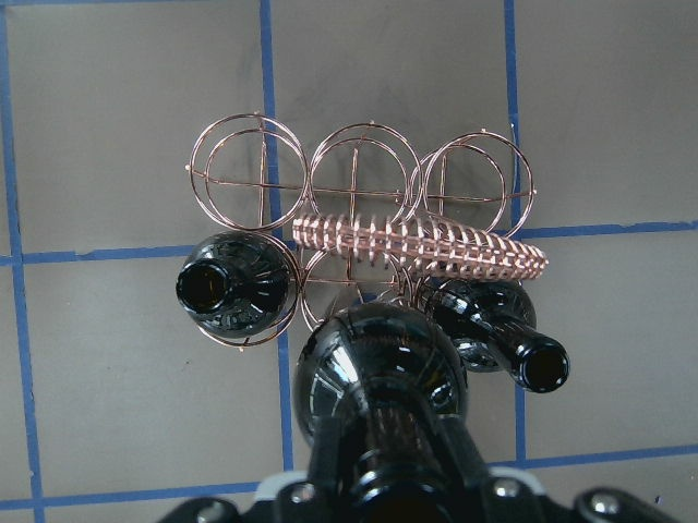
- Distance between pixel (x=85, y=459) and pixel (x=365, y=380) please
Use cm.
= 43.0
- camera to pixel (x=365, y=380) distance pls
Use cm.
= 18.7
- depth from camera for pixel (x=599, y=144)
Use cm.
= 50.6
- Tell me the distance between the camera and pixel (x=504, y=244). Use cm.
= 17.8
- What's the camera's distance to pixel (x=85, y=459), in cm?
= 48.9
- i need the depth for pixel (x=662, y=251)
Use cm.
= 51.8
- From this vantage point, how far off is pixel (x=195, y=381), in cm?
= 49.2
